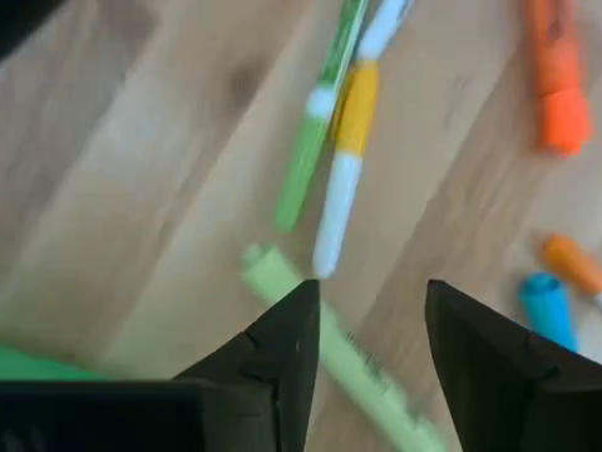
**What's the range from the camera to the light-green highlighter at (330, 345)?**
The distance from the camera to the light-green highlighter at (330, 345) is 16.5 cm.

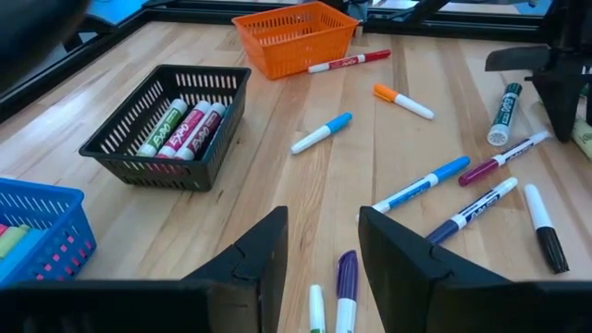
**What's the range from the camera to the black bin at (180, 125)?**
The distance from the camera to the black bin at (180, 125) is 32.4 cm.

